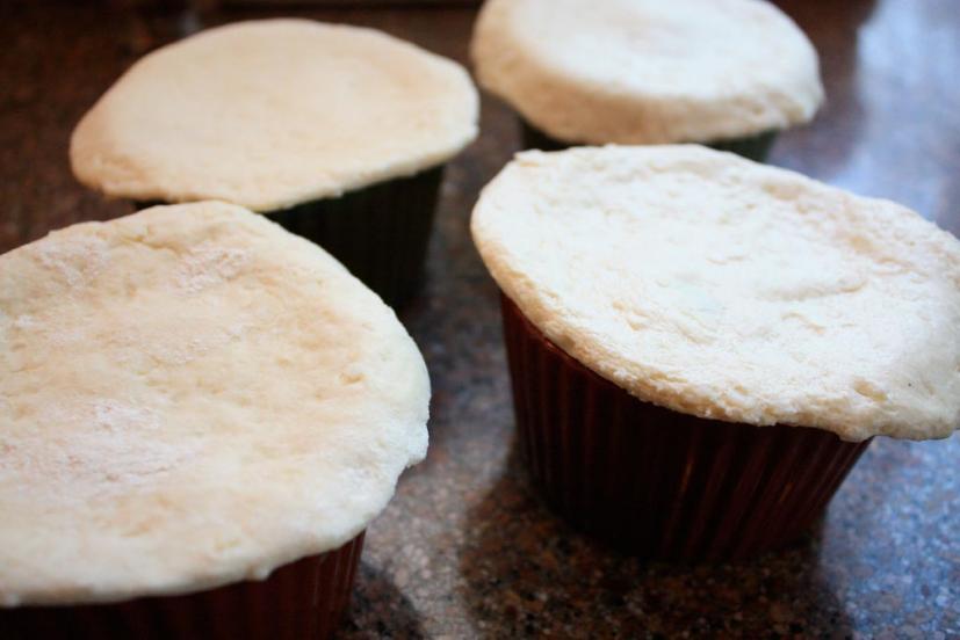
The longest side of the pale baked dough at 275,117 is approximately 11.3 cm.
